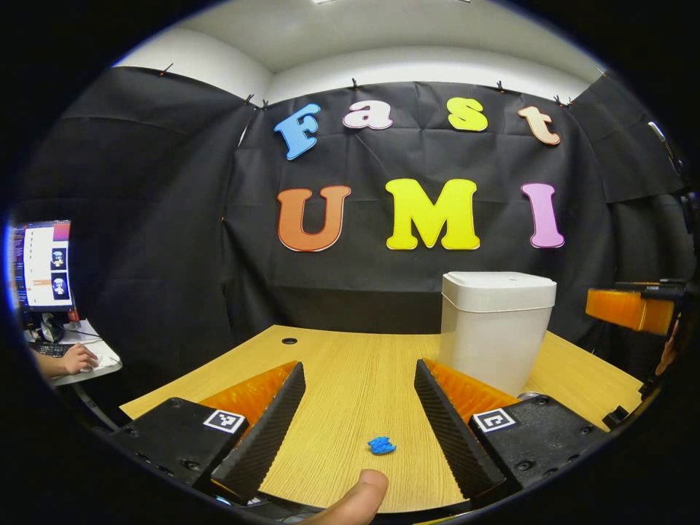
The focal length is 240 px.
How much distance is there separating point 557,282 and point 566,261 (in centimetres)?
10.4

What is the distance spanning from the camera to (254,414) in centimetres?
7.8

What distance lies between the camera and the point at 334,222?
81.4 cm

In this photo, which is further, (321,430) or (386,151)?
(386,151)

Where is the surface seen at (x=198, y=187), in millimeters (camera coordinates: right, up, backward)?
(-577, 320, -706)

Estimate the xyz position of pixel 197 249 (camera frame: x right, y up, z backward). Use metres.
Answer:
(-0.564, 0.056, -0.726)

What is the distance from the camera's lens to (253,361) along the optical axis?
1.514 ft

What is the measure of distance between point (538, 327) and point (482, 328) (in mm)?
95

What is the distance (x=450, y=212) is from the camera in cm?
72.4

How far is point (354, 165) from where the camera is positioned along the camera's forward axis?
81.9 cm

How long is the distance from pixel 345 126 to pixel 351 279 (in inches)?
28.31

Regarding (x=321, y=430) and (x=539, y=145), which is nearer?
(x=321, y=430)

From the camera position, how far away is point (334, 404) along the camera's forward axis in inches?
12.88

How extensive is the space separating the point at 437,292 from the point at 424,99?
3.022 feet

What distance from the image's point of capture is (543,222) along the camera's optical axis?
0.62 meters

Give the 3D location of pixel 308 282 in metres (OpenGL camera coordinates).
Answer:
(-0.148, -0.079, -0.805)

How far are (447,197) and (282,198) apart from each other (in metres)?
0.61

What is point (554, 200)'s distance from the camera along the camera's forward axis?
600 millimetres

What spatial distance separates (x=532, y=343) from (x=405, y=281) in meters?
0.52

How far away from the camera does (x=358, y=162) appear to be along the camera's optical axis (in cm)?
81.7

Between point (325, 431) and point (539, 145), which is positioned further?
point (539, 145)
